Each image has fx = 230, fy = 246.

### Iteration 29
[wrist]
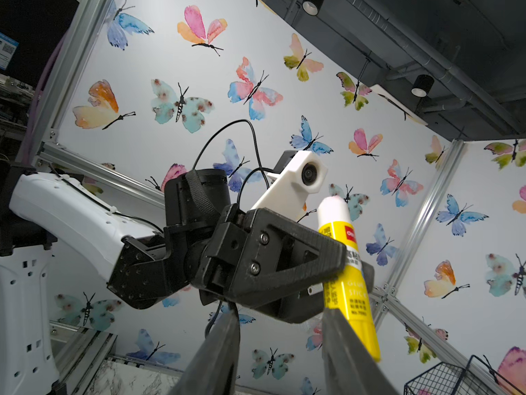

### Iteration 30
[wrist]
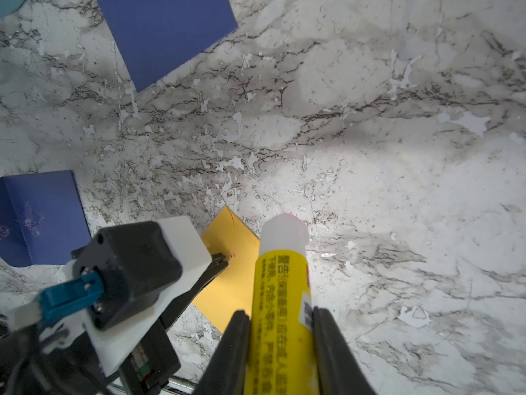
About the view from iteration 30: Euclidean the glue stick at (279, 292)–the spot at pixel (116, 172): 24.3 centimetres.
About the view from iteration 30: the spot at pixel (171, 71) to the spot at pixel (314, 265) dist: 20.8 centimetres.
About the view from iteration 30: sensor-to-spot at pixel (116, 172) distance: 25.1 centimetres.
